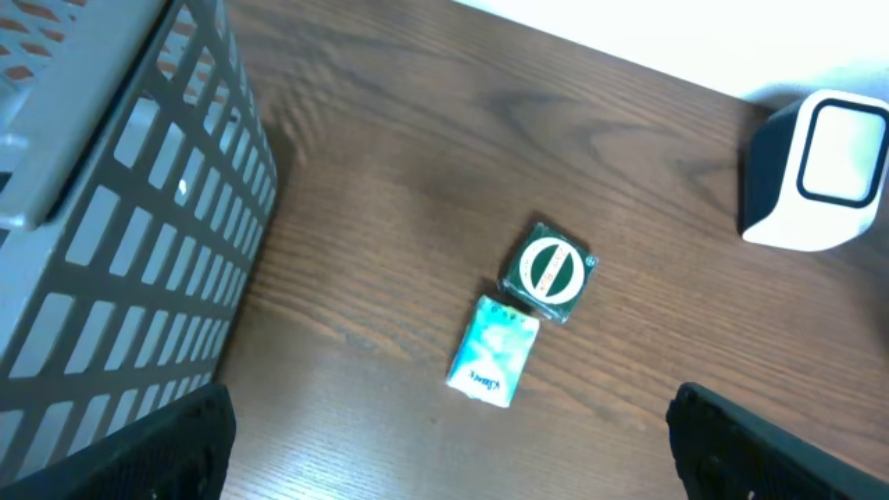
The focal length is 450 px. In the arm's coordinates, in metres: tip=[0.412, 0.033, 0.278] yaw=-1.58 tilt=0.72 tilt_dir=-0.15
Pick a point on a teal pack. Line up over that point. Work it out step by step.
Teal pack: pixel (502, 331)
Going straight down, the gripper lands at: (401, 379)
Offset right in the picture ~ 0.076 m
Offset up in the picture ~ 0.038 m
Picture right, in the arm's axes = (cos(yaw), sin(yaw)) = (cos(-1.58), sin(-1.58)) = (-0.009, -1.000)
Picture up, in the arm's axes = (-sin(yaw), cos(yaw)) = (1.000, -0.009)
Move = offset right * picture right + offset up * picture up = 0.076 * (-0.009, -1.000) + 0.038 * (1.000, -0.009) = (0.037, -0.076) m
New position = tip + move = (0.412, 0.033) + (0.037, -0.076) = (0.449, -0.043) m
Distance to move = sqrt(0.037**2 + (-0.076)**2) = 0.085 m
Lined up to begin with (within 0.02 m)? 0.085 >= 0.02, so no
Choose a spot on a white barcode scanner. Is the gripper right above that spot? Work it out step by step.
White barcode scanner: pixel (816, 159)
Going straight down, the gripper lands at: (401, 379)
Offset right in the picture ~ 0.333 m
Offset up in the picture ~ 0.179 m
Picture right, in the arm's axes = (cos(yaw), sin(yaw)) = (cos(-1.58), sin(-1.58)) = (-0.009, -1.000)
Picture up, in the arm's axes = (-sin(yaw), cos(yaw)) = (1.000, -0.009)
Move = offset right * picture right + offset up * picture up = 0.333 * (-0.009, -1.000) + 0.179 * (1.000, -0.009) = (0.176, -0.335) m
New position = tip + move = (0.412, 0.033) + (0.176, -0.335) = (0.588, -0.302) m
Distance to move = sqrt(0.176**2 + (-0.335)**2) = 0.378 m
Lined up (within 0.02 m)? 0.378 >= 0.02, so no
